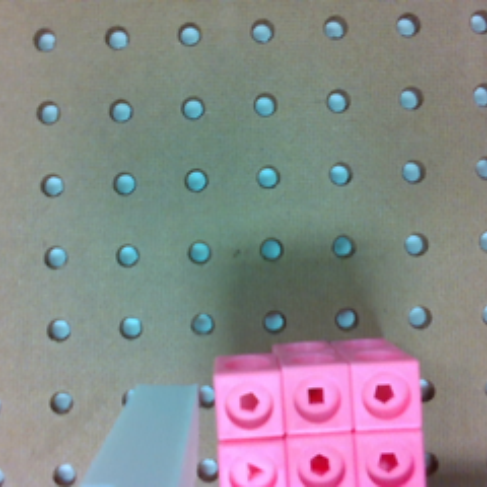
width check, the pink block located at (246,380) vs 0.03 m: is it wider no
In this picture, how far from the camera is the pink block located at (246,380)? 17.4 cm
